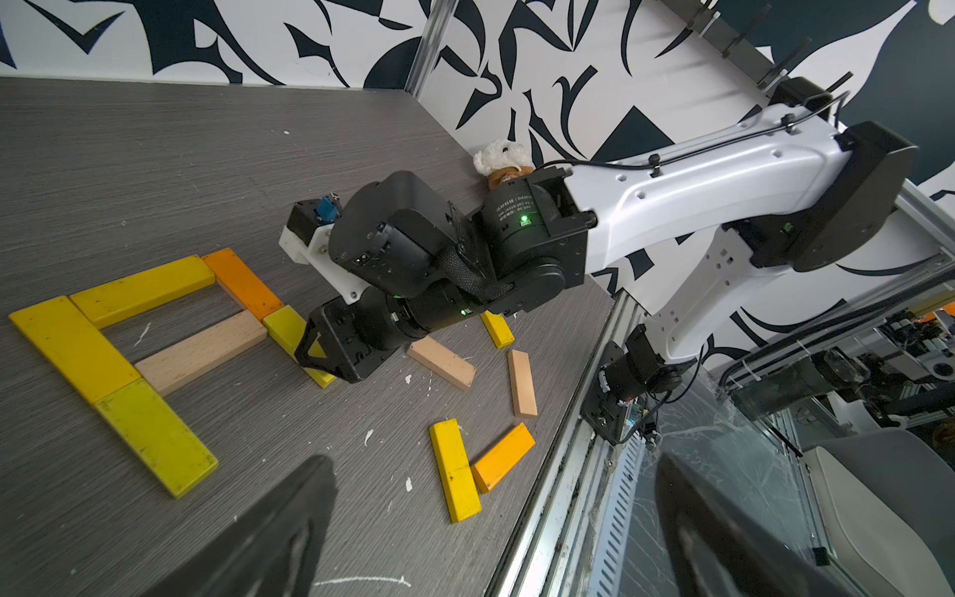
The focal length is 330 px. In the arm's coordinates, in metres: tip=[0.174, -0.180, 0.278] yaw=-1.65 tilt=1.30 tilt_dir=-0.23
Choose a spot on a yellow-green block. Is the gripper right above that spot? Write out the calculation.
Yellow-green block: pixel (284, 326)
Going straight down, the gripper lands at: (322, 583)
Gap right in the picture ≈ -0.103 m
Gap up in the picture ≈ 0.183 m
Picture right, in the arm's axes = (cos(yaw), sin(yaw)) = (cos(-1.65), sin(-1.65)) = (-0.079, -0.997)
Picture up, in the arm's axes = (-sin(yaw), cos(yaw)) = (0.997, -0.079)
Move = gap right × picture right + gap up × picture up = -0.103 × (-0.079, -0.997) + 0.183 × (0.997, -0.079) = (0.191, 0.088) m
Goal = tip + move = (0.174, -0.180) + (0.191, 0.088) = (0.365, -0.092) m
Length of the move = √(0.191² + 0.088²) = 0.210 m
Lined up (within 0.02 m)? 0.210 ≥ 0.02, so no
